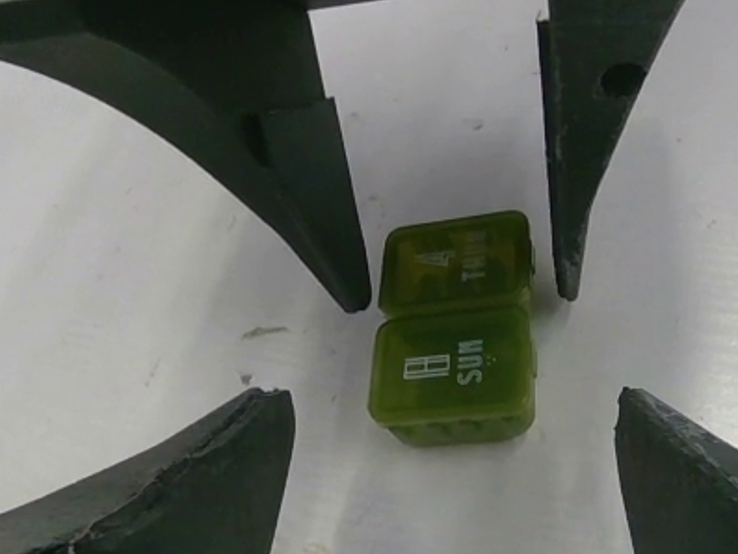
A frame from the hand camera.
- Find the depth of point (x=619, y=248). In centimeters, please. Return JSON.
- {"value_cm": 20.1}
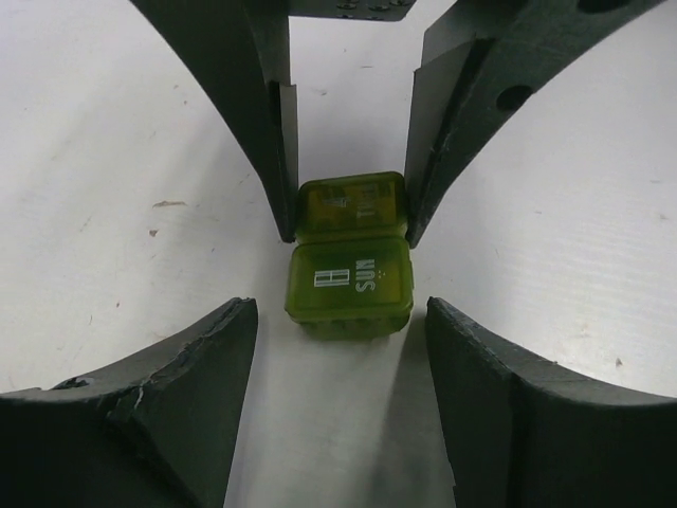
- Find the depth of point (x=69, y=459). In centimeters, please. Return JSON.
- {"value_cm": 5.5}
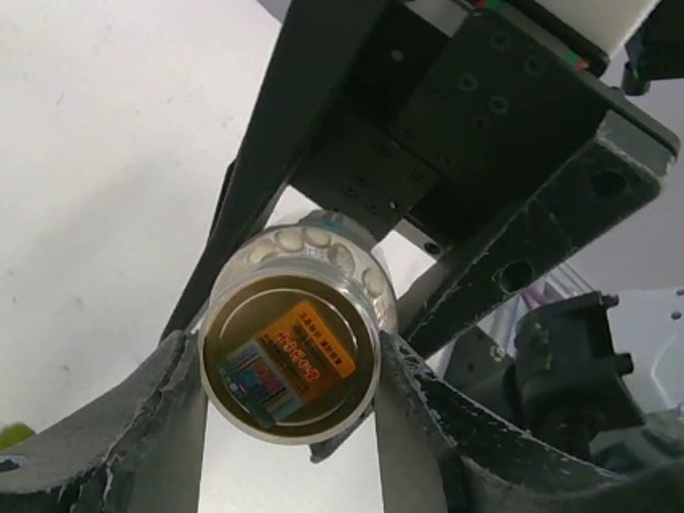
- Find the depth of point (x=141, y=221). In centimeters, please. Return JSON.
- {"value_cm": 41.0}
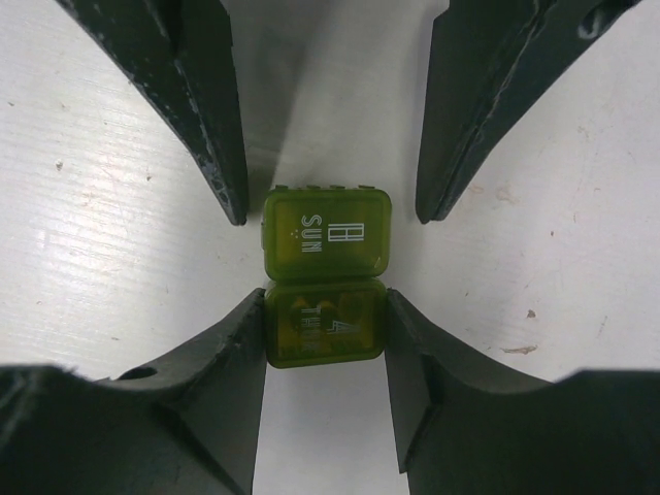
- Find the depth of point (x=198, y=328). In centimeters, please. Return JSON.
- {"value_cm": 15.1}
